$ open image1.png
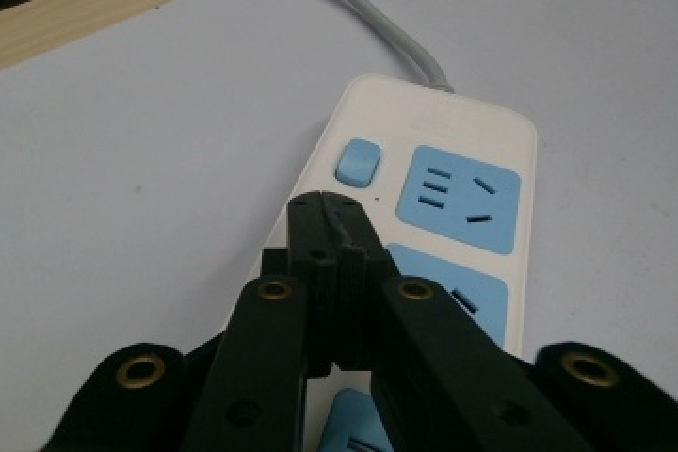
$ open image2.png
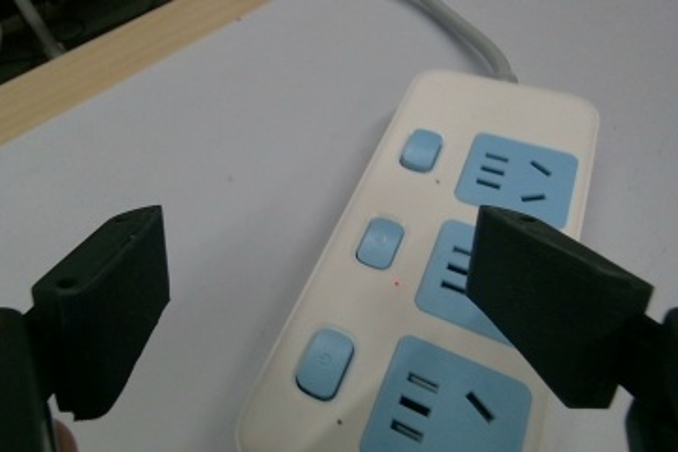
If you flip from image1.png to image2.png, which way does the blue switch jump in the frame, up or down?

down

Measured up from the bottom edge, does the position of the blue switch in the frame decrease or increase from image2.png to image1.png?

increase

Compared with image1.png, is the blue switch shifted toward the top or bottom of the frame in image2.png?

bottom

